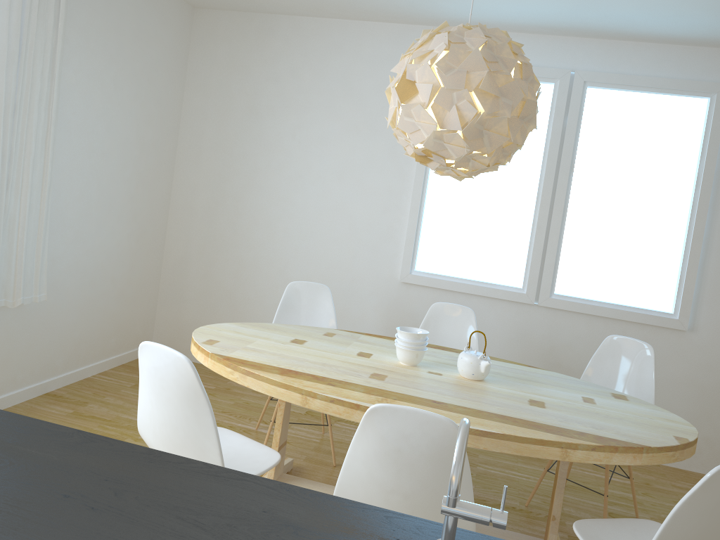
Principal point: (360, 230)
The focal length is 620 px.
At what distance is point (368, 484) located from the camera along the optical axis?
179 cm

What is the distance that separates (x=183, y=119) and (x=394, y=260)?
196cm

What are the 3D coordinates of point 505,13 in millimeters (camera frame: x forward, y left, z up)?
(3852, -903, 1348)

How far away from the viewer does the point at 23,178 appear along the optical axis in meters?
3.27

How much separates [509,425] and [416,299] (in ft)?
7.34

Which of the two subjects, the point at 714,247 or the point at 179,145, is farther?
the point at 179,145

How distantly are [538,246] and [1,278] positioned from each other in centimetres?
320

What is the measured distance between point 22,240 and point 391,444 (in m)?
2.49

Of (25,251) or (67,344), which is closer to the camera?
(25,251)

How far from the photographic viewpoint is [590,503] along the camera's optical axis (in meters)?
3.34

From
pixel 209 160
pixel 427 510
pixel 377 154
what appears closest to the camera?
pixel 427 510

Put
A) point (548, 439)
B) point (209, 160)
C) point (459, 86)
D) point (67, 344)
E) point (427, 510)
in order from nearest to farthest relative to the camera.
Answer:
point (427, 510) → point (548, 439) → point (459, 86) → point (67, 344) → point (209, 160)

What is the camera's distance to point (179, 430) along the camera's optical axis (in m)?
1.98

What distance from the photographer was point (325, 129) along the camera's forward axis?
4.55 metres

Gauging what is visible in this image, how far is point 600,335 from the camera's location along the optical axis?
4135mm

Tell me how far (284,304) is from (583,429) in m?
1.92

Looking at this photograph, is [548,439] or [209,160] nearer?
[548,439]

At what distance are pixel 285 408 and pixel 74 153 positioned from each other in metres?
2.06

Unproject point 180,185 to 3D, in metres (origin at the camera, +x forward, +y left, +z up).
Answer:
(4.83, 1.39, 0.35)

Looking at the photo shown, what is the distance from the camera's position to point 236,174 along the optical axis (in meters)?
4.72

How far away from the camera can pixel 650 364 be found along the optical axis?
129 inches

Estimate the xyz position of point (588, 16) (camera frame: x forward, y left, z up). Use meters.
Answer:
(3.70, -1.36, 1.27)

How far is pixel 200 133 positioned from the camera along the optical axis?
15.7 feet
